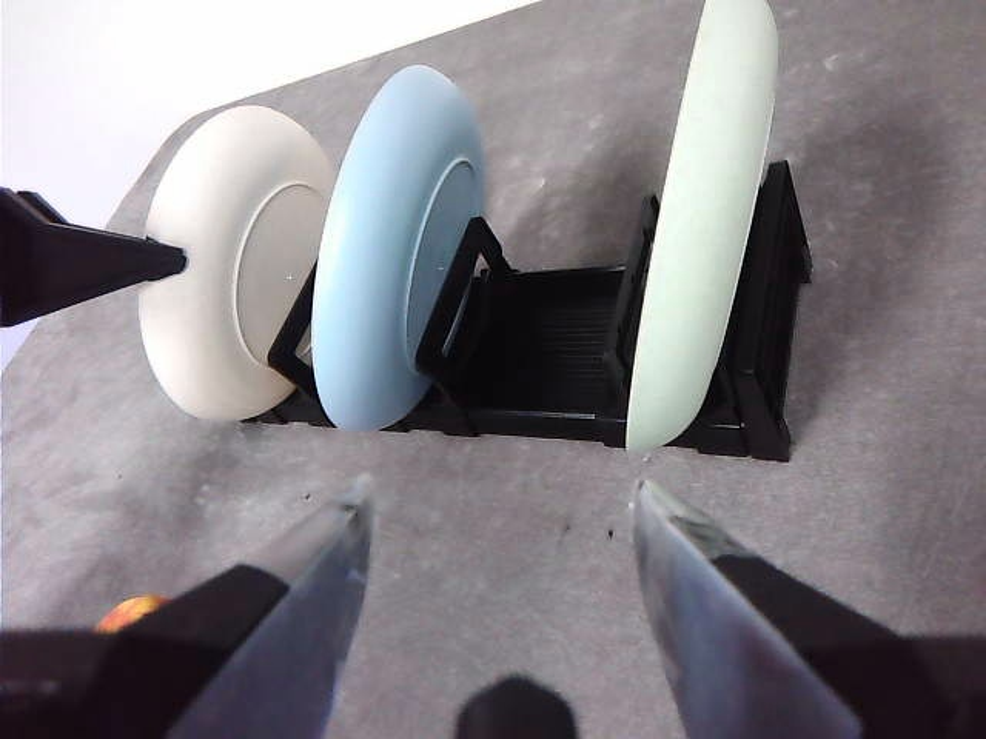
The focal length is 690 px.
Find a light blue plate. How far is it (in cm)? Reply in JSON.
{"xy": [409, 185], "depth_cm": 30.6}
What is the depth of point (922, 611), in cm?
27.2
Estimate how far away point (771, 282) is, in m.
0.300
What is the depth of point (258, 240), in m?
0.399
